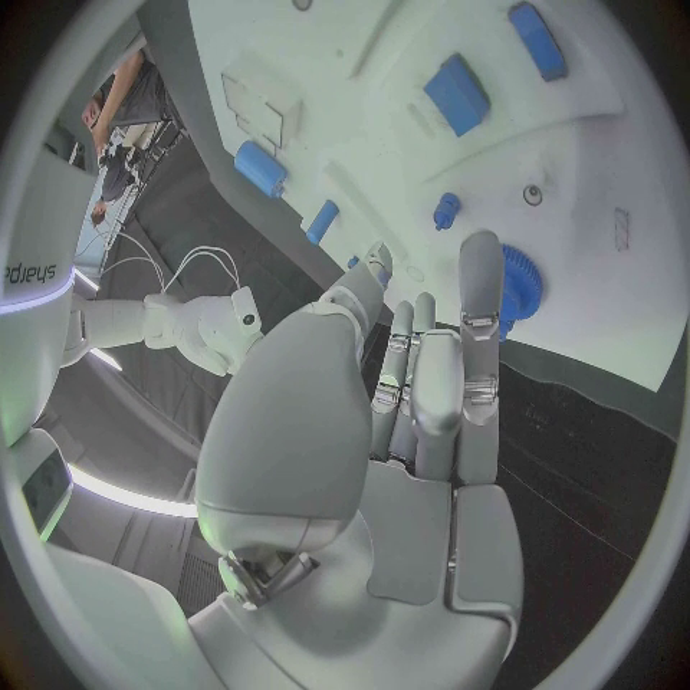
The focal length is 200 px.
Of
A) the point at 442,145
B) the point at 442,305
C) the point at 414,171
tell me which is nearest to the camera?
the point at 442,145

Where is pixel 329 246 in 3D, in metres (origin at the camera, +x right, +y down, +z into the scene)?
(-0.029, -0.121, 0.280)

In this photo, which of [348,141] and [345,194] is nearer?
[348,141]

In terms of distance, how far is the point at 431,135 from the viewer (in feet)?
0.245

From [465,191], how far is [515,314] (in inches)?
2.97

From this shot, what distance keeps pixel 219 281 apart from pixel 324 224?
1290 mm

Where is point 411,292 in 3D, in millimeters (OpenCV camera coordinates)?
(80, -54, 236)

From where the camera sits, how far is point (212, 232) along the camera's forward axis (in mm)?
1061

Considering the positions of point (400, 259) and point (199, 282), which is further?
point (199, 282)

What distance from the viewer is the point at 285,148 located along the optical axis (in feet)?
0.524

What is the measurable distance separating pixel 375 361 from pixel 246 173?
1112 mm

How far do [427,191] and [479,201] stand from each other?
3.6cm

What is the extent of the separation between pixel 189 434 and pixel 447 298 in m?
1.590

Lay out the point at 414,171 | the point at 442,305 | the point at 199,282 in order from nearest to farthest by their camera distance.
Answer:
1. the point at 414,171
2. the point at 442,305
3. the point at 199,282

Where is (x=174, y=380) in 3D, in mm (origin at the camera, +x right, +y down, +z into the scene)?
(-1223, 192, 1038)

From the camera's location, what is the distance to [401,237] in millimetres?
170

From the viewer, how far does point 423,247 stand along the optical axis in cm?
16.1

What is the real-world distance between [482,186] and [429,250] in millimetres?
79

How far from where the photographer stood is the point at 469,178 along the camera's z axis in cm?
8.3

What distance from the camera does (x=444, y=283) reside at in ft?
0.586

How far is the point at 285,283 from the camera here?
1.201 metres

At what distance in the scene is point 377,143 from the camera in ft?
0.333

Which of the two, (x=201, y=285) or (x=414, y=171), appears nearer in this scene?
(x=414, y=171)
